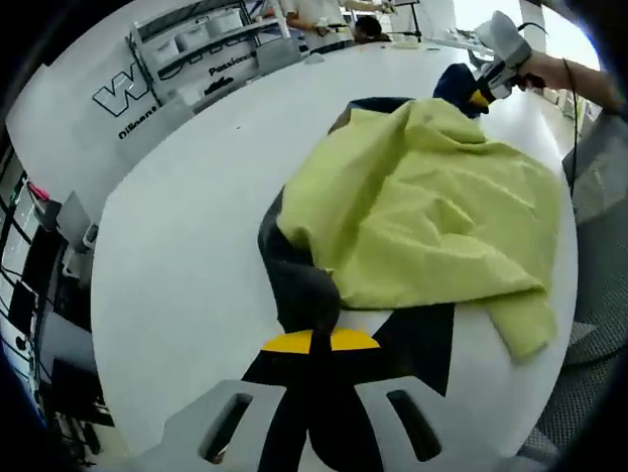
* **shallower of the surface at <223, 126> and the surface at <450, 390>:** the surface at <450, 390>
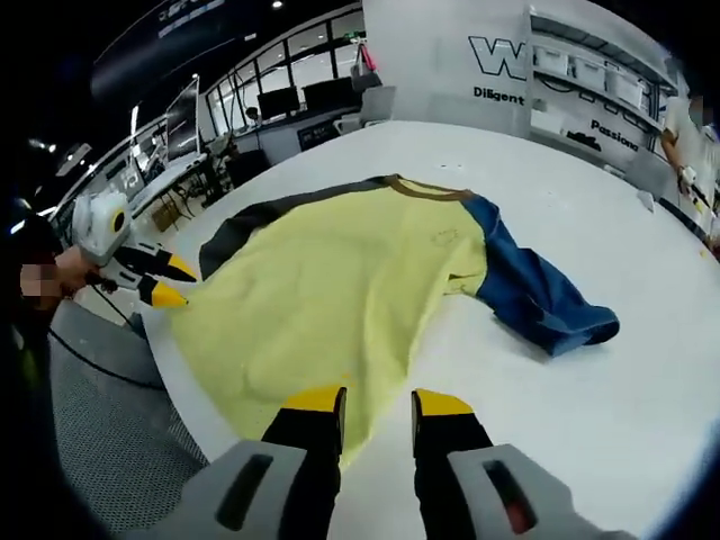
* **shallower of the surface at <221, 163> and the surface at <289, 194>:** the surface at <289, 194>
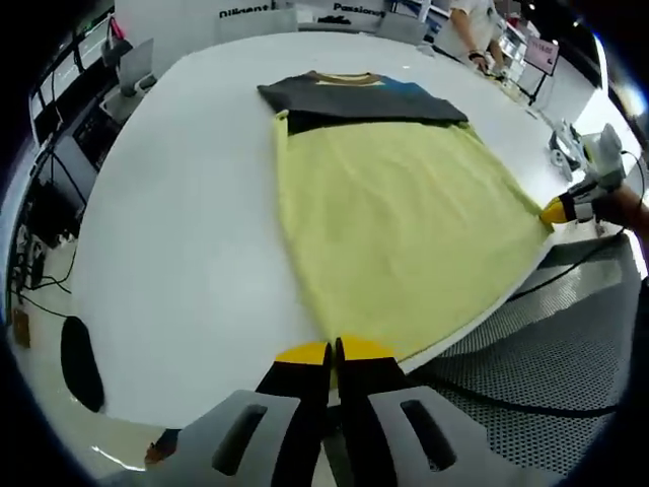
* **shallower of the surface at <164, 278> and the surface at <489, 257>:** the surface at <164, 278>
